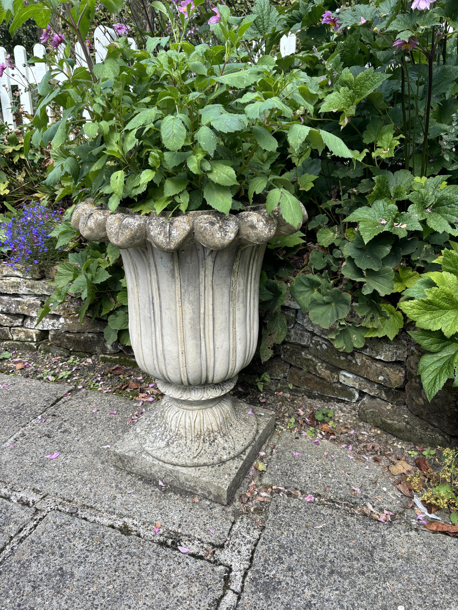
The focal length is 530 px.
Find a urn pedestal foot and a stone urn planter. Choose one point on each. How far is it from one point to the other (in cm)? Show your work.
Urn pedestal foot: pixel (194, 476), depth ≈ 130.9 cm
Stone urn planter: pixel (192, 339), depth ≈ 126.7 cm
Difference in the image plane ≈ 34.1 cm
Depth difference = 130.9 - 126.7 = 4.2 cm
Total distance = √(difference in the image plane² + depth difference²) = √(34.1² + 4.2²) = 34.4 cm
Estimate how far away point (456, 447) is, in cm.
140.4
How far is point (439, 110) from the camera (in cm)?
146.1
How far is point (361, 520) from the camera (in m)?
1.259
